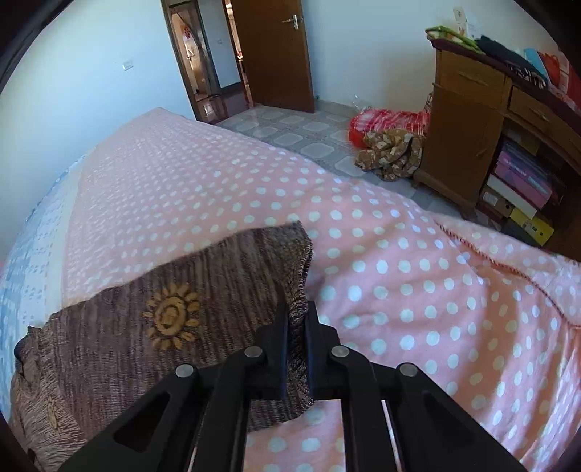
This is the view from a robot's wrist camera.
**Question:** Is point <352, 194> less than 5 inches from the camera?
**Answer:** no

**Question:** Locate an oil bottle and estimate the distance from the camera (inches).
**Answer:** This image doesn't seem to have an oil bottle in it.

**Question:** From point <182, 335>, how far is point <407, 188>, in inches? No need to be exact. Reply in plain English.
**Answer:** About 48 inches, straight-line.

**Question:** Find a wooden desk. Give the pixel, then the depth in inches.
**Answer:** <469, 138>, 24 inches

